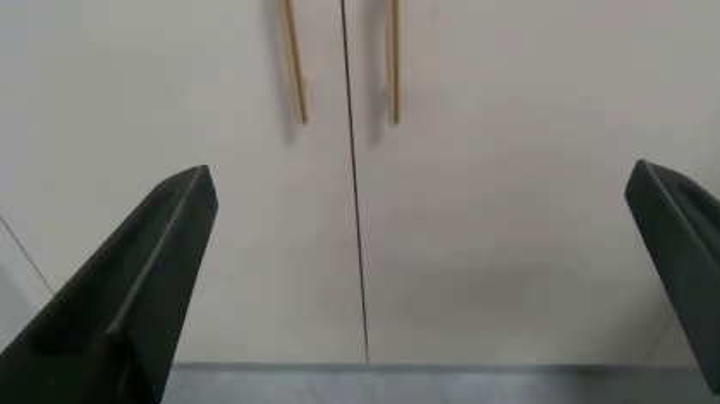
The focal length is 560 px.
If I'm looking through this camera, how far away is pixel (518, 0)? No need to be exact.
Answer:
0.41m
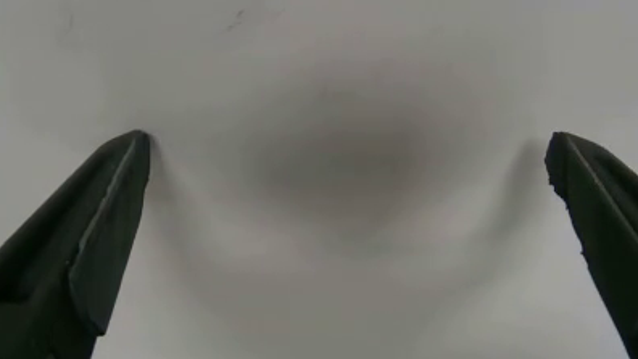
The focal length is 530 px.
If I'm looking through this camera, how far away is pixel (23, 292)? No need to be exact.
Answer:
0.08m
